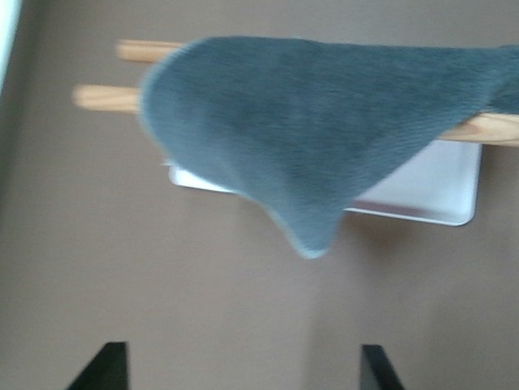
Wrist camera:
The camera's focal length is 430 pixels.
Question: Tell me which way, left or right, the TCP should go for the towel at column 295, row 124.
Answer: Right!

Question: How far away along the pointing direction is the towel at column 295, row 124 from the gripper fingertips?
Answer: About 4cm, forward only.

